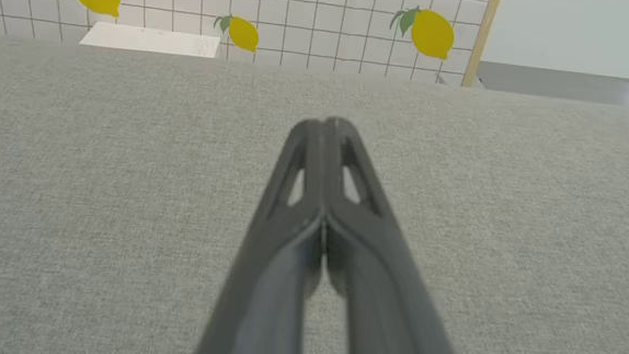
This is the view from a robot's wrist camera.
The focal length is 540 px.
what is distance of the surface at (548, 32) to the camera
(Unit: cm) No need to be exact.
109 centimeters

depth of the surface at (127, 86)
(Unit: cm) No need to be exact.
37 centimeters

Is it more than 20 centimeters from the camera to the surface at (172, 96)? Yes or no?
yes

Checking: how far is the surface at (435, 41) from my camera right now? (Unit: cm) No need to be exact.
93 centimeters

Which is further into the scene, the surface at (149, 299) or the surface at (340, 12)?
the surface at (340, 12)

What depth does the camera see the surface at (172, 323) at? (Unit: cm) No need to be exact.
23 centimeters

